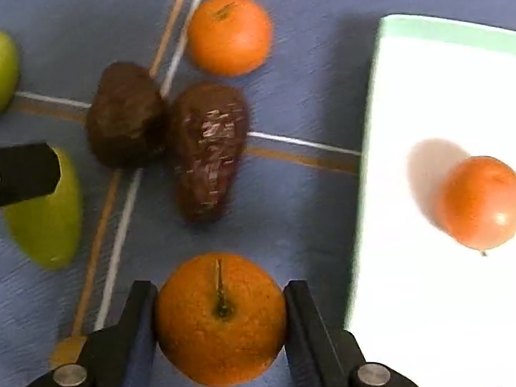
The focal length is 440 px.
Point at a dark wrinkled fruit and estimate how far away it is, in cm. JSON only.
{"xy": [207, 114], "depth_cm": 16.2}
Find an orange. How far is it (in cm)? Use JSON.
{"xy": [219, 313], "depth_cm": 10.3}
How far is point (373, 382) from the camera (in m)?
0.075
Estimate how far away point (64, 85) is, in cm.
21.4
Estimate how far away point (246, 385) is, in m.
0.153
